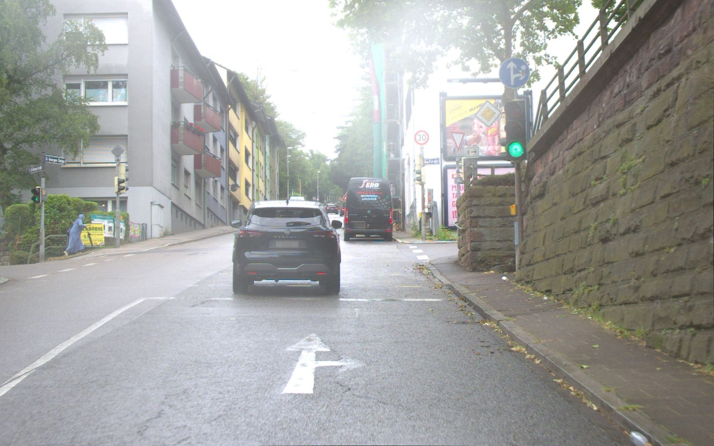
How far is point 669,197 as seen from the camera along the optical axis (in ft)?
43.9

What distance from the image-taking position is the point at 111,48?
191 ft

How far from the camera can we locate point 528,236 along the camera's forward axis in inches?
942

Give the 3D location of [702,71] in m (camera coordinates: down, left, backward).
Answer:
(-1.48, -3.53, -12.92)

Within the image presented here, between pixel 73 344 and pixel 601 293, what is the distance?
21.7 feet

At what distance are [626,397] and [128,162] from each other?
1960 inches

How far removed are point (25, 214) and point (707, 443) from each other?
147 feet

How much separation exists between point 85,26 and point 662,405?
1899 inches

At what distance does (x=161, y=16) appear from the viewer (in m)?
58.2

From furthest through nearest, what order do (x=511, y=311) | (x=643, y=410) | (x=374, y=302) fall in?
(x=374, y=302), (x=511, y=311), (x=643, y=410)

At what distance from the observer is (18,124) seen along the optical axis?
57.4 meters

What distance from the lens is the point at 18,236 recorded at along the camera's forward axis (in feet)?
162

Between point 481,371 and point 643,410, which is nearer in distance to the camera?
point 643,410

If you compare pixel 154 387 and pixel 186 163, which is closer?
pixel 154 387

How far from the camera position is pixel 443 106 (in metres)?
56.6

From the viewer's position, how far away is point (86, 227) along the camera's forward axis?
4685 centimetres

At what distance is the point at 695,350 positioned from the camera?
11.5 meters

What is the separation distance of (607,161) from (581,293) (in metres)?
1.83

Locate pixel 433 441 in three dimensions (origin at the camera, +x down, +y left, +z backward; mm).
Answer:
(1455, -513, -8360)

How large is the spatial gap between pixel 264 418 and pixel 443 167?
47.5m

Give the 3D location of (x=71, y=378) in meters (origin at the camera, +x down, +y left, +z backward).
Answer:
(1.39, 2.48, -11.15)

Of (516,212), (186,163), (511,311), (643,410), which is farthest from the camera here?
(186,163)

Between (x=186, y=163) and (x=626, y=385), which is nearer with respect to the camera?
(x=626, y=385)
